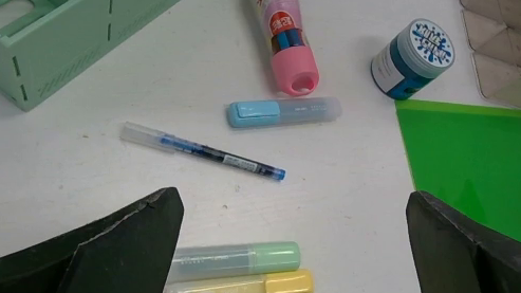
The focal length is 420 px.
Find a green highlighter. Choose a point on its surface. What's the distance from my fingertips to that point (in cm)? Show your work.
Where the fingertips would meet: at (292, 199), depth ≈ 14.9 cm
Green highlighter: at (193, 263), depth ≈ 31.4 cm
Forward = object depth - fingertip depth = 31.4 - 14.9 = 16.5 cm
Right of the fingertips ≈ -8.0 cm
Down from the fingertips ≈ 6.8 cm
Total distance = sqrt(forward^2 + right^2 + down^2) = sqrt(16.5^2 + (-8.0)^2 + 6.8^2) = 19.6 cm
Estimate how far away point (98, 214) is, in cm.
30.5
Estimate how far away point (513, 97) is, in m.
0.56
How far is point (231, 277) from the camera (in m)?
0.32
